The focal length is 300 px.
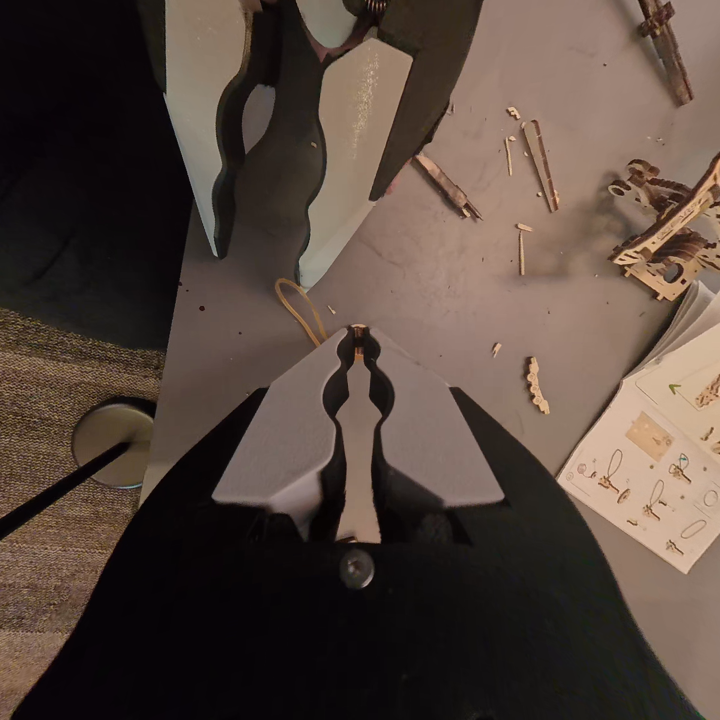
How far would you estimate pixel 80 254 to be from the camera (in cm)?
18.2

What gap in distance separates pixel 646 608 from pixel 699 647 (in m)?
0.082

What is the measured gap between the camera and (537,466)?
7.1 centimetres

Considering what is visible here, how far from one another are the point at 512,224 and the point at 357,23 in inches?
5.27

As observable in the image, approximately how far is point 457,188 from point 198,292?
6.21 inches

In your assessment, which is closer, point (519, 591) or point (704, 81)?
point (519, 591)

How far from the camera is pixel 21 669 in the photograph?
2.722 feet

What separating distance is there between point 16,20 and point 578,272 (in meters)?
0.317

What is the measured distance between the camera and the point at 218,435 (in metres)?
0.078

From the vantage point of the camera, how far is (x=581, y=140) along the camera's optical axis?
0.623 feet

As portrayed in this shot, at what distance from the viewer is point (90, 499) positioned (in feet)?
2.625

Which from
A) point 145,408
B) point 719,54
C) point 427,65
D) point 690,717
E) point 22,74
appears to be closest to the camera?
point 690,717

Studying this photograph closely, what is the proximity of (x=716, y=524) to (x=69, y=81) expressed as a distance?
520 mm

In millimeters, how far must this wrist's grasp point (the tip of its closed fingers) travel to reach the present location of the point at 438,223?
87

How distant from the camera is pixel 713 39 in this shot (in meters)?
0.196

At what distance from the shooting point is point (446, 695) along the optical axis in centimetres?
3.8

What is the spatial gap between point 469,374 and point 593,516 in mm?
156

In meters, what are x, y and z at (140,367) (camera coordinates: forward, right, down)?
(0.782, -0.567, 0.019)

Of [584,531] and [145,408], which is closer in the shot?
[584,531]

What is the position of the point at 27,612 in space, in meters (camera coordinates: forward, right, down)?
(0.812, -0.894, 0.678)

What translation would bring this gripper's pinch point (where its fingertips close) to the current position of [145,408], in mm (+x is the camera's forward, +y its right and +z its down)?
(619, -548, 139)

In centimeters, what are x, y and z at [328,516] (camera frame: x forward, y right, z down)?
(19.0, -2.0, 9.9)

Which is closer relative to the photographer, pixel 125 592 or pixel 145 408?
pixel 125 592

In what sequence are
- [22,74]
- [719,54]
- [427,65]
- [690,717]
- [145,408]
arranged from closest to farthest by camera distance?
[690,717] → [427,65] → [22,74] → [719,54] → [145,408]

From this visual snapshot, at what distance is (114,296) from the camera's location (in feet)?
0.660

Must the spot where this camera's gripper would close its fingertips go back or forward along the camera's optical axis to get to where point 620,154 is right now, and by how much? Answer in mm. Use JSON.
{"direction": "forward", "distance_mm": 43}

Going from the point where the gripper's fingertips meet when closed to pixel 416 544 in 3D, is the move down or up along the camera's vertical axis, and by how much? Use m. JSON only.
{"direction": "down", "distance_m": 0.048}
